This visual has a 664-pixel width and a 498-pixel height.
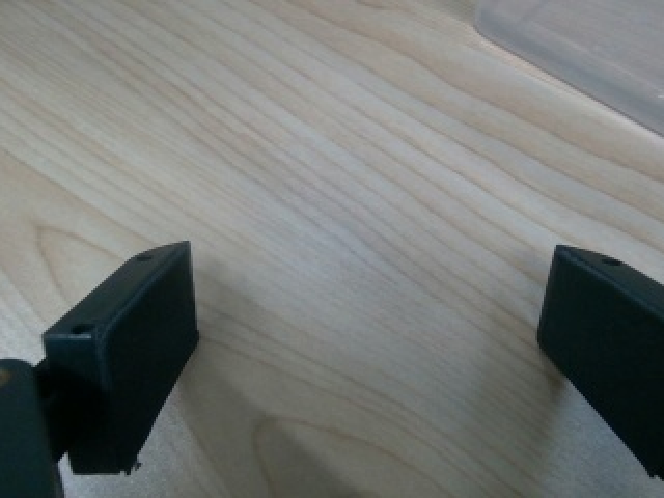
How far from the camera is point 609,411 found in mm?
74

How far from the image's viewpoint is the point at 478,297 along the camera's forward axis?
0.108m

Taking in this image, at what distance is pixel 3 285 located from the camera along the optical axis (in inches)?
4.24

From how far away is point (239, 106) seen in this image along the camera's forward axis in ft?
0.446

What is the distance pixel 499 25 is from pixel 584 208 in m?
0.075

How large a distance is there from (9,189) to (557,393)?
14.7cm

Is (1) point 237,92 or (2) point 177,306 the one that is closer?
(2) point 177,306

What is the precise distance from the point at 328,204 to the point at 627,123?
93 millimetres

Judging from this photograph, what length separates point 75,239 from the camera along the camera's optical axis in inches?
4.48

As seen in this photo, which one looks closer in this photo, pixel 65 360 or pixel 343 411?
pixel 65 360

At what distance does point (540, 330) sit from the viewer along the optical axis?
103 millimetres

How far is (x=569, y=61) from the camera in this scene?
0.147m

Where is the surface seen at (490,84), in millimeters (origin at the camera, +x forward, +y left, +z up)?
(142, -50, 52)

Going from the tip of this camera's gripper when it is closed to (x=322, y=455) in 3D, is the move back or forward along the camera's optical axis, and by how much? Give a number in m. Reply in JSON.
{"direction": "back", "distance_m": 0.021}

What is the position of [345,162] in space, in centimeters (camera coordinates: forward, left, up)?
(12.7, -0.4, 2.4)

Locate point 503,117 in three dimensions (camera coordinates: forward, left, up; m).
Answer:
(0.135, -0.051, 0.039)

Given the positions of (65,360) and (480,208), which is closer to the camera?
(65,360)

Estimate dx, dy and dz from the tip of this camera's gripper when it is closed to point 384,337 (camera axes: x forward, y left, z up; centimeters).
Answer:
(-0.9, -0.5, -1.4)

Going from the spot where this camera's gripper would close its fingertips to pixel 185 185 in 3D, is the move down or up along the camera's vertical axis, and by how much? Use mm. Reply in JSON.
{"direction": "up", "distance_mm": 24}

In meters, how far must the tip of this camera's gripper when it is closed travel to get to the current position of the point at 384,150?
0.039

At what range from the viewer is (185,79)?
0.141 metres

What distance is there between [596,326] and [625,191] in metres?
0.065

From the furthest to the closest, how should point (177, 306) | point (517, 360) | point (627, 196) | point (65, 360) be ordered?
1. point (627, 196)
2. point (517, 360)
3. point (177, 306)
4. point (65, 360)

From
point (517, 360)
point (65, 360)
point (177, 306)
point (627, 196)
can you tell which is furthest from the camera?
point (627, 196)

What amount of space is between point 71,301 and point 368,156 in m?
0.085

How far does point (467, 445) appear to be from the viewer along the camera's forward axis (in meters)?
0.093

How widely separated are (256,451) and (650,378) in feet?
0.232
